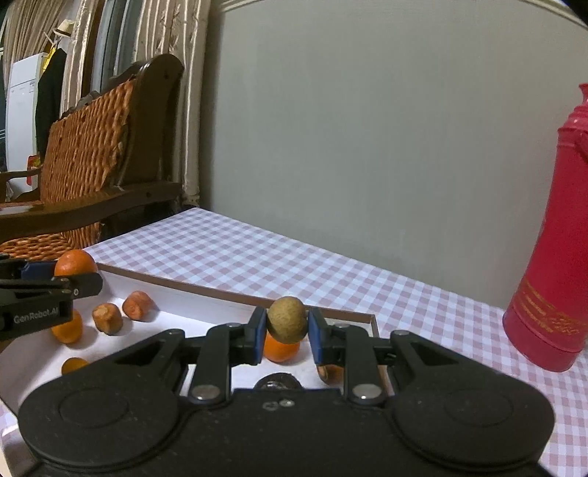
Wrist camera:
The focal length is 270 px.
(1) Could you estimate how far the point at (301, 298) is from the camera?
(A) 344 millimeters
(B) 645 millimeters
(C) 1210 millimeters
Solution: A
(2) Seen from the camera, which is farther off, the point at (221, 184) or the point at (282, 125)?
(A) the point at (282, 125)
(B) the point at (221, 184)
Solution: B
(3) Tell me how far into the scene the small brown fruit seen at (287, 319) sits, measured from the camera.
(A) 132 millimeters
(B) 62 millimeters
(C) 29 millimeters
(D) 281 millimeters
Solution: A
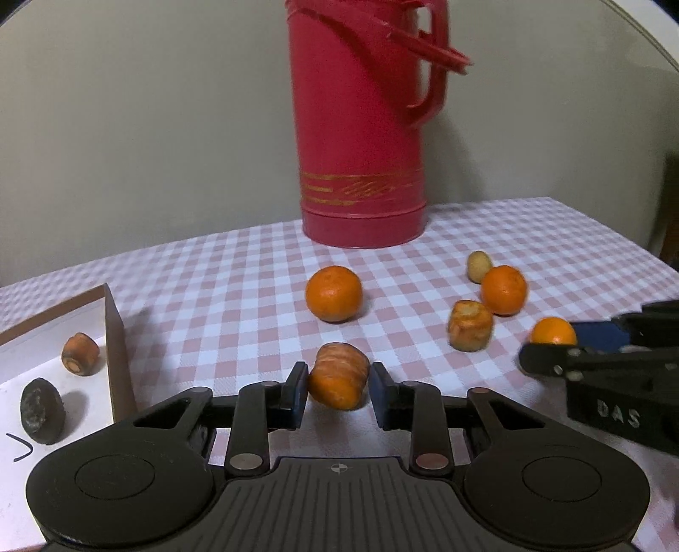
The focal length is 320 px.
(4) Could you estimate how far the checked desk seen at (238, 297) is from the camera?
(A) 69 millimeters
(B) 169 millimeters
(C) 265 millimeters
(D) 108 millimeters
Solution: C
(5) Seen from the camera, which is farther off, the ridged orange chunk seen at (338, 376) or the brown box seen at (116, 353)?
(A) the ridged orange chunk
(B) the brown box
Solution: B
(6) Tell me how far into the scene the point at (253, 205) sits, measured from the camera.
(A) 1960 millimeters
(B) 1186 millimeters
(C) 718 millimeters
(D) 435 millimeters
Solution: D
